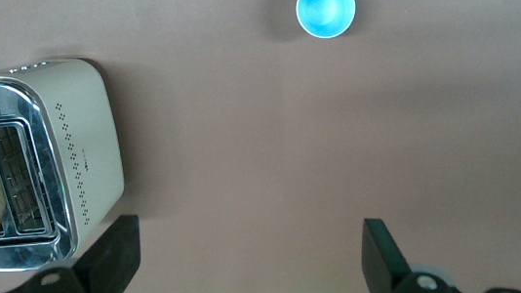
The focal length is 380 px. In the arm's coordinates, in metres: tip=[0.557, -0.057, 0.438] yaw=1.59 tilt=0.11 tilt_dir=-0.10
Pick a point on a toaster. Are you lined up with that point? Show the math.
Toaster: pixel (82, 150)
Going straight down, the gripper lands at: (272, 81)
Error right in the image ~ -0.248 m
Error up in the image ~ -0.069 m
Image right, in the arm's axes = (cos(yaw), sin(yaw)) = (cos(1.59), sin(1.59)) = (-0.019, 1.000)
Image up, in the arm's axes = (-sin(yaw), cos(yaw)) = (-1.000, -0.019)
Move = error right * image right + error up * image up = -0.248 * (-0.019, 1.000) + (-0.069) * (-1.000, -0.019) = (0.074, -0.247) m
Target = tip + move = (0.557, -0.057) + (0.074, -0.247) = (0.631, -0.304) m
Distance to move = sqrt(0.074**2 + (-0.247)**2) = 0.258 m
Lined up (within 0.02 m)? 0.258 >= 0.02, so no
